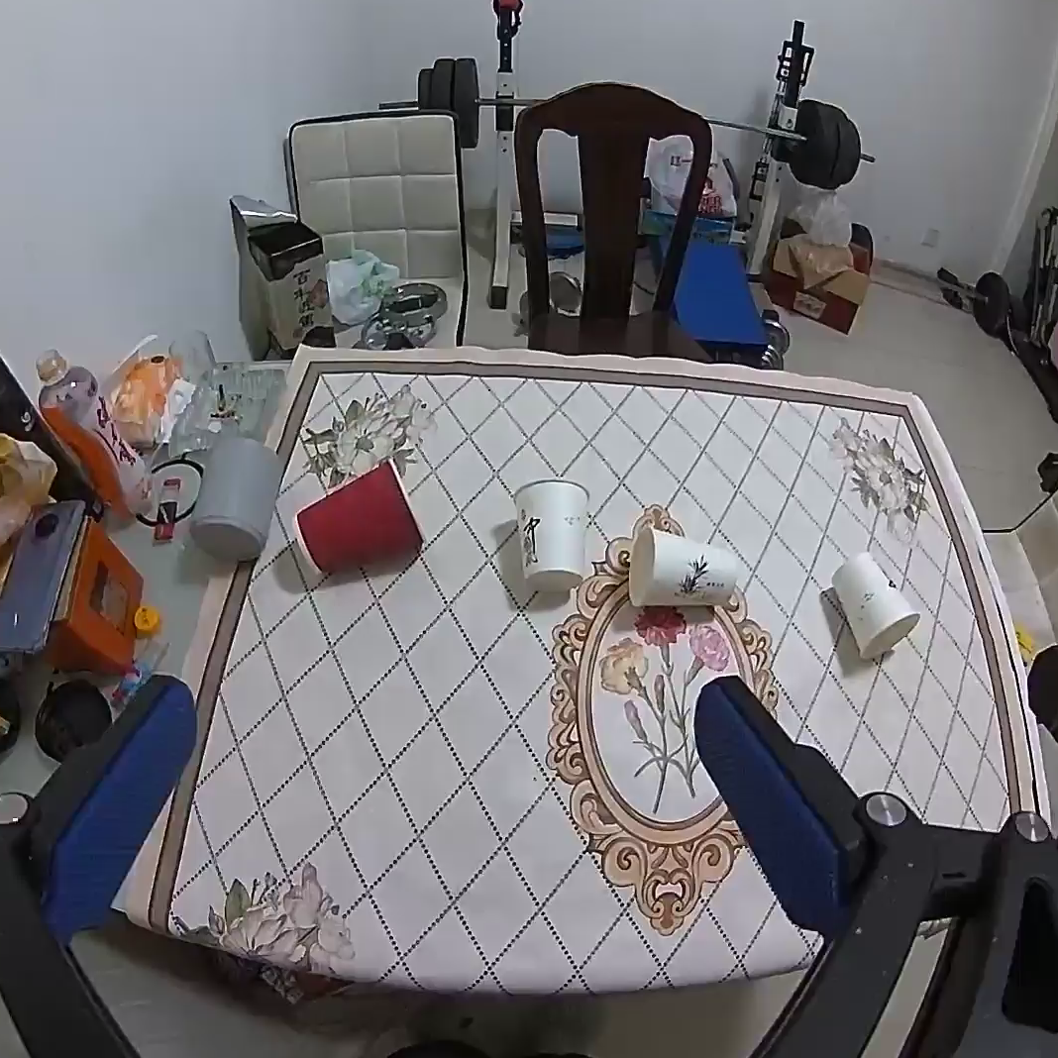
- How far is the juice bottle seen at (76,408) away from the white paper cup seen at (549,511)?
- 48.1 centimetres
- wondering how long the white paper cup seen at (549,511) is
- 10.4 centimetres
- For the red cup seen at (363,524), is its width over 30 centimetres?
- no
- Looking at the white paper cup seen at (549,511), how wide is it?
- 6.3 centimetres
